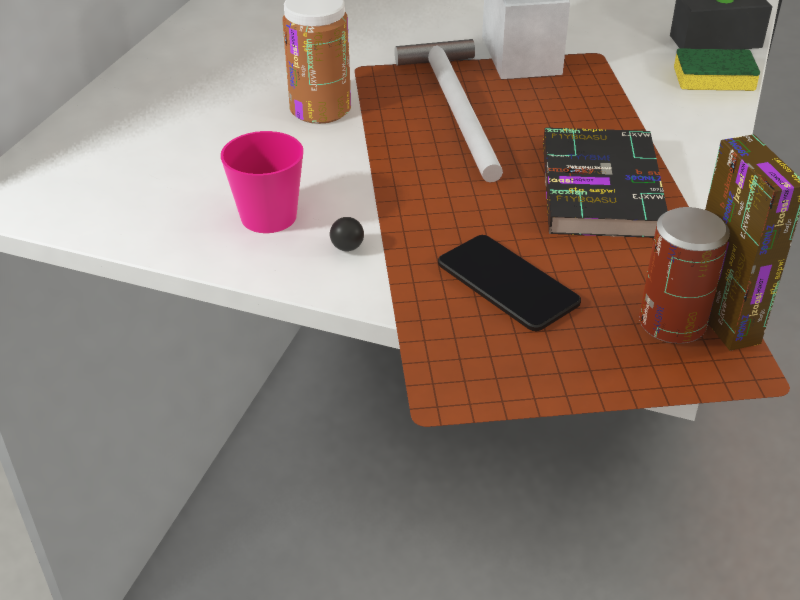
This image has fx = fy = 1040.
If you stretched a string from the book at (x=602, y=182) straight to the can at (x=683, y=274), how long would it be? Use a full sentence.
The Euclidean distance from the book at (x=602, y=182) to the can at (x=683, y=274) measures 0.26 metres.
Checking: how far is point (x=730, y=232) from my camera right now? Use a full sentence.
Seen from the camera, point (x=730, y=232) lies at a depth of 0.96 metres.
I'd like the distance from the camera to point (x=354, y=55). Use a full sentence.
Seen from the camera, point (x=354, y=55) lies at a depth of 1.48 metres.
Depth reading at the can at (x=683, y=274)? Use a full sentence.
The can at (x=683, y=274) appears at a camera distance of 0.96 metres.
